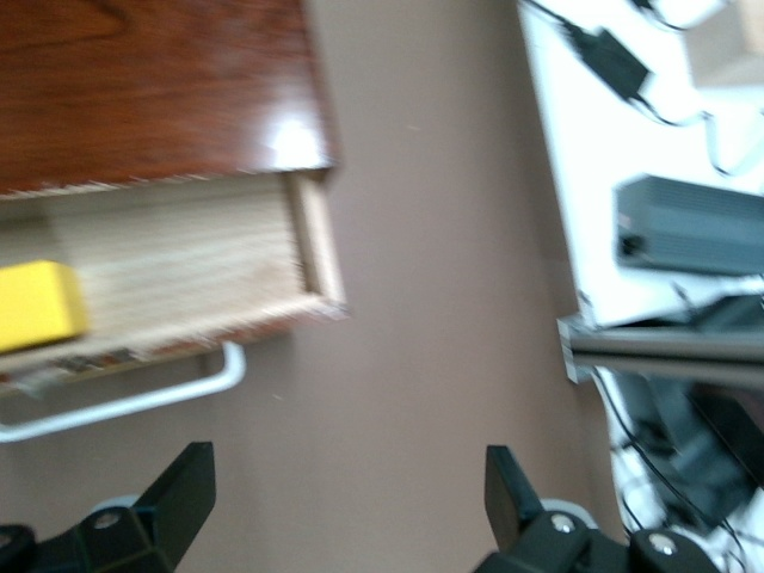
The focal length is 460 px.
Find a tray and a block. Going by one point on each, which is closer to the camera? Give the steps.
Tray: pixel (179, 257), depth ≈ 36.2 cm
Block: pixel (37, 306), depth ≈ 28.9 cm
Comparison: 28.9 < 36.2
Closer to the camera: block
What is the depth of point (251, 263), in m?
0.378
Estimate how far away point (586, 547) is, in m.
0.097
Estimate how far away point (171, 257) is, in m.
0.361
